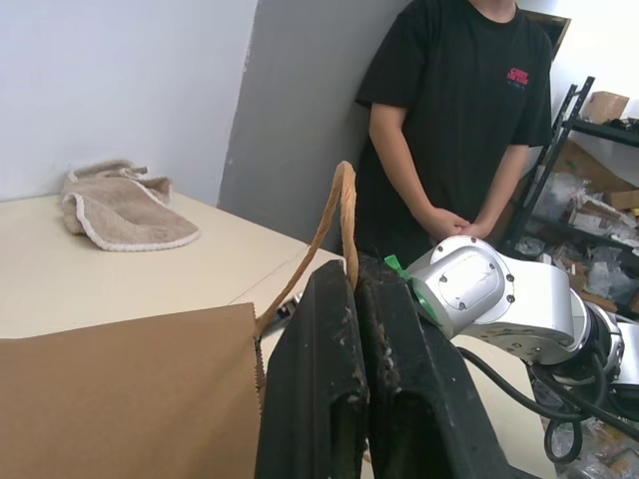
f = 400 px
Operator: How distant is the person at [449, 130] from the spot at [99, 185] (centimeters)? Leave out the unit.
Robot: 73.4
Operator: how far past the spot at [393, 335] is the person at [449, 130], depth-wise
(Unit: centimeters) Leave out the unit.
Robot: 84.4
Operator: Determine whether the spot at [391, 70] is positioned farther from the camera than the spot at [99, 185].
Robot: Yes
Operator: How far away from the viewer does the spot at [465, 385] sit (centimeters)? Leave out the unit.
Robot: 6.1
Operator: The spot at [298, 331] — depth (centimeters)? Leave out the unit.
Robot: 6.9
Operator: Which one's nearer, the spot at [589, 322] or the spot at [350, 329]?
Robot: spot at [350, 329]
